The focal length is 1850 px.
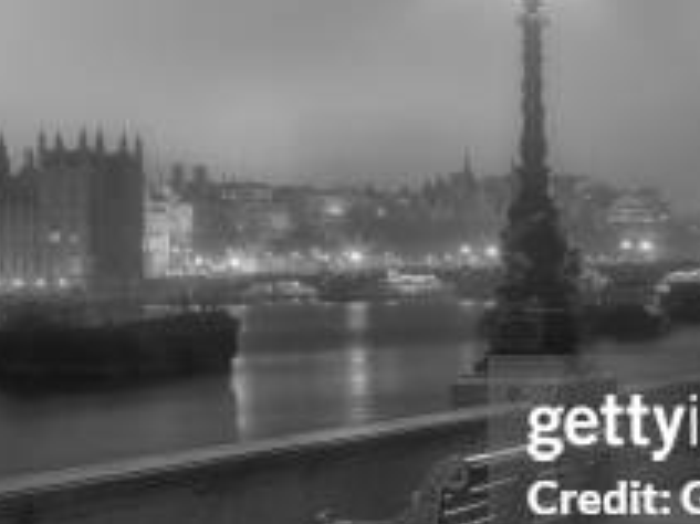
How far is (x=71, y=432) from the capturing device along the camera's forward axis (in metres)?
62.5

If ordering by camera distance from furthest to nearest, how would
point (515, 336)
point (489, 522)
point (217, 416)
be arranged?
point (217, 416) > point (515, 336) > point (489, 522)

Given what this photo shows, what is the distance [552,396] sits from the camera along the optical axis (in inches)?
532

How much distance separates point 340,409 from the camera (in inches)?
2658

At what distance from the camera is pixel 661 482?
15510mm

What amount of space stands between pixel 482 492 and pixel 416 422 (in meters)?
4.60

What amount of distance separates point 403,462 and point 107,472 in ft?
9.11

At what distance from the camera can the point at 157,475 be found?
30.3 ft

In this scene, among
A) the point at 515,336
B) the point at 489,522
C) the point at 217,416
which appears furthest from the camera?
the point at 217,416

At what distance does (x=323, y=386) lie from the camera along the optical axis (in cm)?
7880

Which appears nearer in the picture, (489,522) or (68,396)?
(489,522)

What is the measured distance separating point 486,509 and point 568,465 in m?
0.69

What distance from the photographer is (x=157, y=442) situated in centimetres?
5864

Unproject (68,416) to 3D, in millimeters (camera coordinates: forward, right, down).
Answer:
(69189, -10609, 5805)

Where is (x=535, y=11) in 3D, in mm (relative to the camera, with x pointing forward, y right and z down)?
(14543, 1457, -1966)

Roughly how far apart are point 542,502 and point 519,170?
330 inches

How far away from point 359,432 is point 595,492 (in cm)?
321

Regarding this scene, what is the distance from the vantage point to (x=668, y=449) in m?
15.6

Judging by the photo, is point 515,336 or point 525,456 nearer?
point 525,456

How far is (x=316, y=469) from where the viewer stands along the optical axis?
10.6m

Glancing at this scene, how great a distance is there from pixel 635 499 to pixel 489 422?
6.98 feet

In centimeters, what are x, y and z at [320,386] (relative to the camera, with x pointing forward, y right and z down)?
(7879, -128, 531)

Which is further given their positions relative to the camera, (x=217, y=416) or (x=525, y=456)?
(x=217, y=416)
